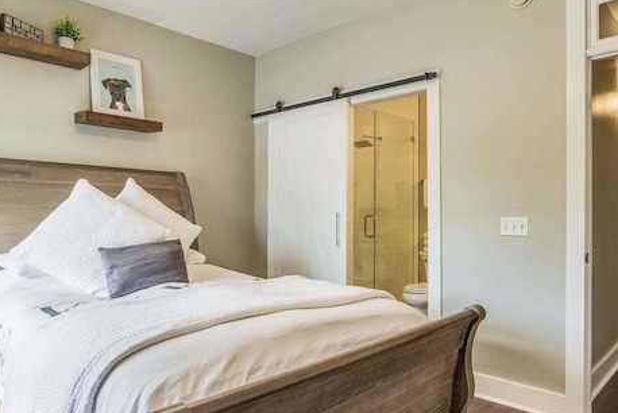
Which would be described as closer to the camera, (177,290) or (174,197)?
(177,290)

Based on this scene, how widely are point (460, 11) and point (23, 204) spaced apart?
313cm

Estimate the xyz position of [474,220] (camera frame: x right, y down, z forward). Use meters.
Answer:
(1.08, 0.10, 3.11)

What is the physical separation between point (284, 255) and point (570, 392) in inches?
95.1

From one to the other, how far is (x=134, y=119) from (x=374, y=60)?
1902 mm

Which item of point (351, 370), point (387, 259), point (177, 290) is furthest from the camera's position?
point (387, 259)

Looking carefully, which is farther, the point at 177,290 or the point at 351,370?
the point at 177,290

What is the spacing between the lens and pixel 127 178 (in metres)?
3.39

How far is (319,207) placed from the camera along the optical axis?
3990mm

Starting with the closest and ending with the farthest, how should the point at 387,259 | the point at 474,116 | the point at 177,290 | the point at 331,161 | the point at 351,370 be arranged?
the point at 351,370 < the point at 177,290 < the point at 474,116 < the point at 331,161 < the point at 387,259

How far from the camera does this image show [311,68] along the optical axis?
409cm

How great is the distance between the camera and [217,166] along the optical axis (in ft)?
13.8

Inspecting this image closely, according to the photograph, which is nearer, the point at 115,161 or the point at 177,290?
the point at 177,290

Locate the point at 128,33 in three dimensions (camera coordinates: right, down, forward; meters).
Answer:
(-1.42, -1.36, 3.58)

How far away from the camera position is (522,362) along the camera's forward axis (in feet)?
9.51

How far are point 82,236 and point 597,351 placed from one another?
3470 millimetres

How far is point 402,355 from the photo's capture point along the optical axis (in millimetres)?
1678

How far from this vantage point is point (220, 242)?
4.22 meters

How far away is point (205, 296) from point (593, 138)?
2620 mm

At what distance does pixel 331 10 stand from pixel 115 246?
2397mm

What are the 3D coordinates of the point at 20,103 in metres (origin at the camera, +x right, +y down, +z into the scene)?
(-1.96, -0.70, 3.01)

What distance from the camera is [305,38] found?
414 centimetres

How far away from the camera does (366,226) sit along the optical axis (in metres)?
4.42
